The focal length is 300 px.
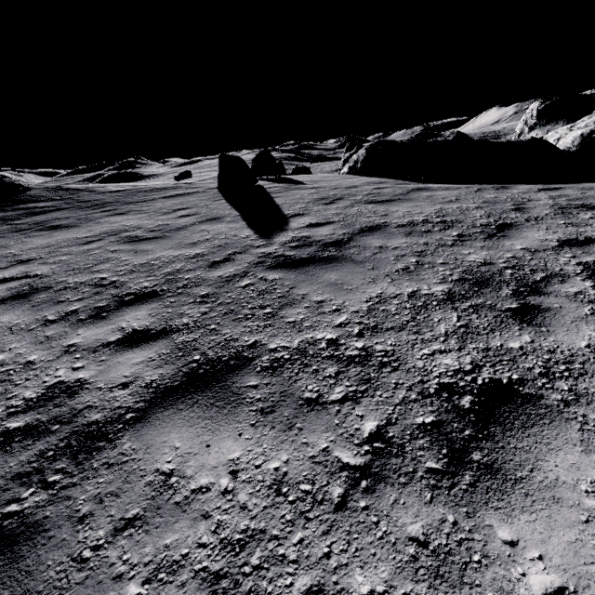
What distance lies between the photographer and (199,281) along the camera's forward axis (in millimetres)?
4355

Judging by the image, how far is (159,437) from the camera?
2076 mm

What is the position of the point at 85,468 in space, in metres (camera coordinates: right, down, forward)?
(-1.37, 1.11, 1.93)

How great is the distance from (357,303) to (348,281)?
58cm

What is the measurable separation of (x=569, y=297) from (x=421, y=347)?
1781mm

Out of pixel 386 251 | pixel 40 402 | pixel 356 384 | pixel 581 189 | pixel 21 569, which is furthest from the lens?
pixel 581 189

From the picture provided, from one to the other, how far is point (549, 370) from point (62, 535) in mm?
3278

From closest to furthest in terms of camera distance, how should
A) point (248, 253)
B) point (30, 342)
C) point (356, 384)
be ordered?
point (356, 384), point (30, 342), point (248, 253)

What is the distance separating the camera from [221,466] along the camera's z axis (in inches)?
72.4

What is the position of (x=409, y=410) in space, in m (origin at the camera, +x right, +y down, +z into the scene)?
(0.77, 0.78, 2.04)

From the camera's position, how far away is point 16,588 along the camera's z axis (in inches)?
55.8

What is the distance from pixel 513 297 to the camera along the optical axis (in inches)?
123

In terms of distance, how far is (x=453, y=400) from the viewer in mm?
2076

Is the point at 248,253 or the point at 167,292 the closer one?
the point at 167,292

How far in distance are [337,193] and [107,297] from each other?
688 cm

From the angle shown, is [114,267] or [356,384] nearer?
[356,384]

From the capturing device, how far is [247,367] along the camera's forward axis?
8.58 ft

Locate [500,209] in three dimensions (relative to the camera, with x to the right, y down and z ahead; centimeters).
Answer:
(405, -175, 593)

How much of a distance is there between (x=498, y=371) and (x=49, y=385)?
3813 mm

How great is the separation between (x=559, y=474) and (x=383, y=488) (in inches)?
36.7

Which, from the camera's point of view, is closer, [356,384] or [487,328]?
[356,384]

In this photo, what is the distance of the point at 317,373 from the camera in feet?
8.07

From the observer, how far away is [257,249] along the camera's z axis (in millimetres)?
5262
